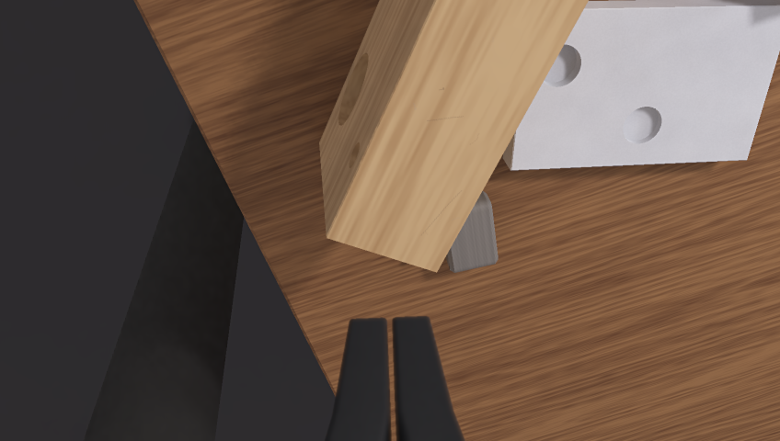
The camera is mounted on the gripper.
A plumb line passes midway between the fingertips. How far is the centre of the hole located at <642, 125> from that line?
Roughly 0.164 metres
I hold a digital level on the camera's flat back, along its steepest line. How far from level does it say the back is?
Roughly 31 degrees
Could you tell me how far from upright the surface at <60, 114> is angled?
Roughly 90 degrees
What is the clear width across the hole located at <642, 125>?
Roughly 0.020 metres
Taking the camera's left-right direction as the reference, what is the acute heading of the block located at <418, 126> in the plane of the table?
Roughly 66 degrees
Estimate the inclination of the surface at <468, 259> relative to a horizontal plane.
Roughly 0 degrees
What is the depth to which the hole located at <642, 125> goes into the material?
Roughly 0.004 metres
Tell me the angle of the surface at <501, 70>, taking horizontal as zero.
Roughly 0 degrees
